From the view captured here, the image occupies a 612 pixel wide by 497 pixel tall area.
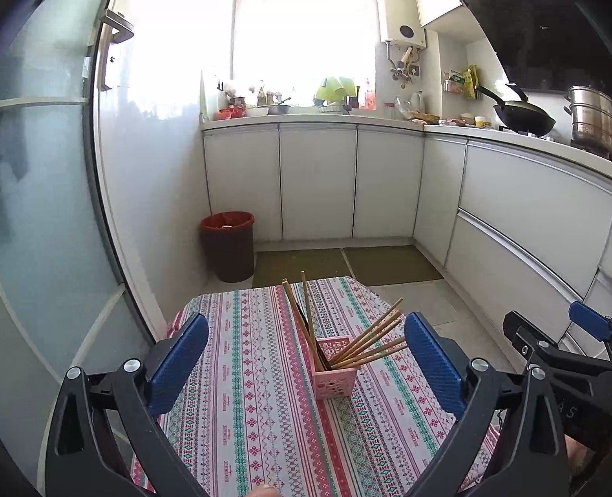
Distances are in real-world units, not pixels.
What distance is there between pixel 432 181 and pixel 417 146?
0.715 ft

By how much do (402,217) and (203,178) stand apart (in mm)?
1153

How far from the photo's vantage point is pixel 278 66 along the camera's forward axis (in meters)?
1.436

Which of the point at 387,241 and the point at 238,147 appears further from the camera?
the point at 387,241

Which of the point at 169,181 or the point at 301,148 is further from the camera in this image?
the point at 301,148

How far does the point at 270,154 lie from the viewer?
1.160 m

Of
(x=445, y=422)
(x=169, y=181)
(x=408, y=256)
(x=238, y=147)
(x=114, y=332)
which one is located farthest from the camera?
(x=408, y=256)

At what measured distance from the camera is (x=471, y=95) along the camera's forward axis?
1089 mm

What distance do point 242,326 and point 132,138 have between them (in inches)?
23.37

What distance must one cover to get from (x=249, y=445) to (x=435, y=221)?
1.257m

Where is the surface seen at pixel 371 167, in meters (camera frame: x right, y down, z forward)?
(0.350, -0.435, 1.221)

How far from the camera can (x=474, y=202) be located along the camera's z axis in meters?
0.822

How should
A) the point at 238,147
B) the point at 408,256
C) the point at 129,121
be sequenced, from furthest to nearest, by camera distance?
1. the point at 408,256
2. the point at 238,147
3. the point at 129,121

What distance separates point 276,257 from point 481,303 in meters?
1.089

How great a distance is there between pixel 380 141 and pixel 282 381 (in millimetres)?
1195

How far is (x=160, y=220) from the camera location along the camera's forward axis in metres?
0.709

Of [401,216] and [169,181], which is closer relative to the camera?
[169,181]

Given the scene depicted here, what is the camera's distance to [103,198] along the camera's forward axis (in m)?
0.309

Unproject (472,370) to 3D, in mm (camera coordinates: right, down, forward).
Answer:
(56, 42, 60)

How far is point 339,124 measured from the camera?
110.9 centimetres

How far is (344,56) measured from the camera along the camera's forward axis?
138.8 centimetres

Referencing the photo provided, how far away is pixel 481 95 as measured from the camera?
1.059 meters

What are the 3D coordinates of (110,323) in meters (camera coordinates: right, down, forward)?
(-0.366, 0.140, 0.325)
